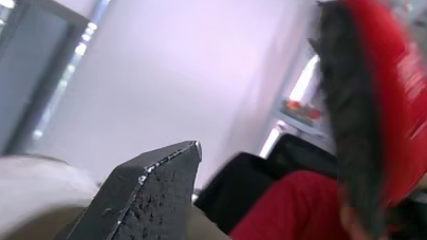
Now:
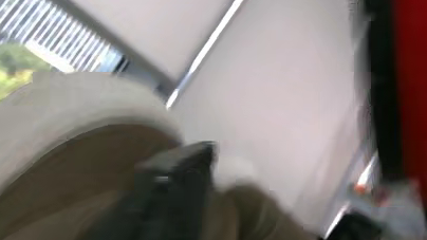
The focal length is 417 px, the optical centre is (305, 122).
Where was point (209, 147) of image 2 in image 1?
on the gripper
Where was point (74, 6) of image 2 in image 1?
out of view
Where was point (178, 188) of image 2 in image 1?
on the gripper
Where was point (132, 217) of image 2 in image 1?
on the gripper
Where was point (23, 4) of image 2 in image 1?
out of view
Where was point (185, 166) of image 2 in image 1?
on the gripper
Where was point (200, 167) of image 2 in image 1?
on the gripper
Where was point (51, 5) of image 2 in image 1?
out of view
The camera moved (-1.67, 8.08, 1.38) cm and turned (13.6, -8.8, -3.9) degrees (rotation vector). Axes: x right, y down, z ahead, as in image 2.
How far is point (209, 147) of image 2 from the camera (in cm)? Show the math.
Match in image 1: it moves with the camera, so can't triangulate
Estimated depth ≈ 10.6 cm
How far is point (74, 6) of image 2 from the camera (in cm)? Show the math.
Match in image 1: out of view, so can't triangulate
Estimated depth ≈ 96.9 cm
